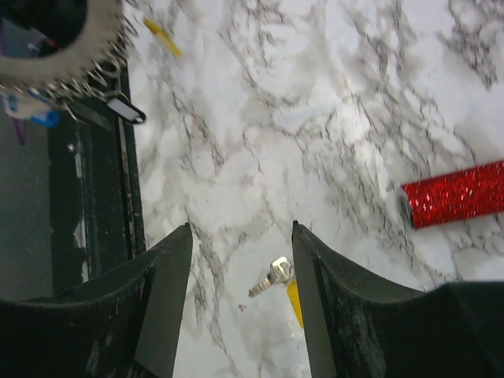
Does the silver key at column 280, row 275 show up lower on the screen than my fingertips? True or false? True.
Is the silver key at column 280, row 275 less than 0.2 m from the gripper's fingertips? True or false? true
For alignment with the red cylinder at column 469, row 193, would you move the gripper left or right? In the photo, the red cylinder at column 469, row 193 is found to the right of the gripper.
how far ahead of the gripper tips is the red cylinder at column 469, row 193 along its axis The fingertips would draw even with the red cylinder at column 469, row 193 after a forward move of 0.062 m.
